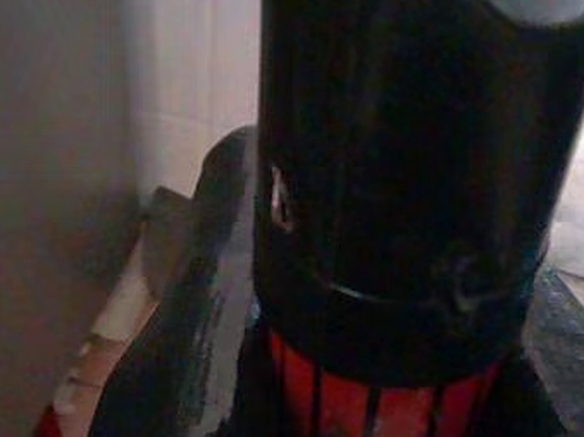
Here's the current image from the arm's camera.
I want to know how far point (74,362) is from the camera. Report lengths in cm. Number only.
88.4
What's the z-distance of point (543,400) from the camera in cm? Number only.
6.3
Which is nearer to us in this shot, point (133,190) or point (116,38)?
point (116,38)
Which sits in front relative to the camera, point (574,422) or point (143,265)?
point (574,422)
